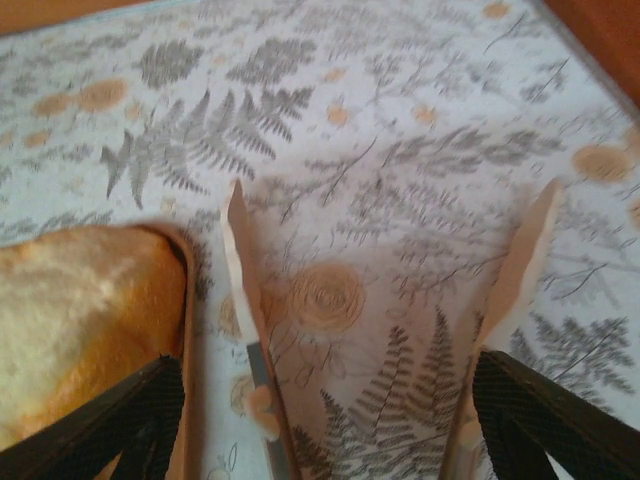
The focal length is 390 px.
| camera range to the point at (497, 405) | 0.085 m |
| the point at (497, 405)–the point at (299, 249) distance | 0.140 m |
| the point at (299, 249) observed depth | 0.211 m |
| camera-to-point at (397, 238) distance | 0.208 m |
